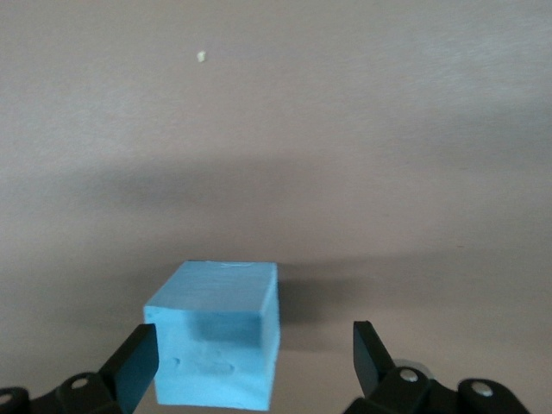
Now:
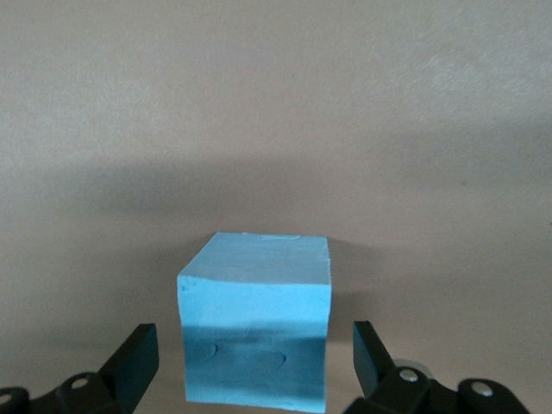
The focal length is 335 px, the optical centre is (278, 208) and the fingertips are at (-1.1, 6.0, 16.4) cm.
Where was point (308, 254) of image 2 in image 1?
[255, 281]
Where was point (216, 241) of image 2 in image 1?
[182, 270]
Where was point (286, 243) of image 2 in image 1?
[240, 270]
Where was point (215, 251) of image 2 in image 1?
[179, 280]
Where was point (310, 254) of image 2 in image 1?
[258, 280]
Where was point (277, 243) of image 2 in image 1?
[232, 270]
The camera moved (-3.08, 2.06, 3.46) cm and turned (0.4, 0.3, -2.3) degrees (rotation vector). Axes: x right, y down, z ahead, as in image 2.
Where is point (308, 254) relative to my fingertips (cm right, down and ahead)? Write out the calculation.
Same point in image 1: (255, 281)
Lens distortion: small
Without the rotation = (255, 281) rotated by (-0.4, -0.3, 2.3) degrees = (250, 282)
Parallax in x = 250 − 308 = -58 px
Pixels from centre = 250 − 278 = -28 px
Depth = (focal length × move right − pixels from centre × move ahead) / parallax = (335 × (-3.08) − (-28) × 3.46) / (-58) = (-1031.8 − (-96.88)) / (-58) = -934.92 / (-58) = 16.1 cm
Right of the camera = (x − centre x) × depth / focal length = (308 − 278) × 16.1 / 335 = 1.4 cm
Down from the camera = (y − centre y) × depth / focal length = (254 − 208) × 16.1 / 335 = 2.2 cm
Offset = (right, down, depth) − fingertips = (1.4, 2.2, 16.1) − (-1.1, 6.0, 16.4) = (2.5, -3.8, -0.3) cm
Between the fingers? no
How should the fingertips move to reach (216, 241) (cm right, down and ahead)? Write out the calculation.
Same point in image 1: (182, 270)
Lens distortion: small
Without the rotation = (182, 270) rotated by (-0.4, -0.3, 2.3) degrees = (178, 269)
Parallax in x = 178 − 216 = -38 px
Pixels from centre = 178 − 278 = -100 px
Depth = (focal length × move right − pixels from centre × move ahead) / parallax = (335 × (-3.08) − (-100) × 3.46) / (-38) = (-1031.8 − (-346)) / (-38) = -685.8 / (-38) = 18.0 cm
Right of the camera = (x − centre x) × depth / focal length = (216 − 278) × 18.0 / 335 = -3.3 cm
Down from the camera = (y − centre y) × depth / focal length = (241 − 208) × 18.0 / 335 = 1.8 cm
Offset = (right, down, depth) − fingertips = (-3.3, 1.8, 18.0) − (-1.1, 6.0, 16.4) = (-2.2, -4.2, 1.6) cm
Between the fingers? no
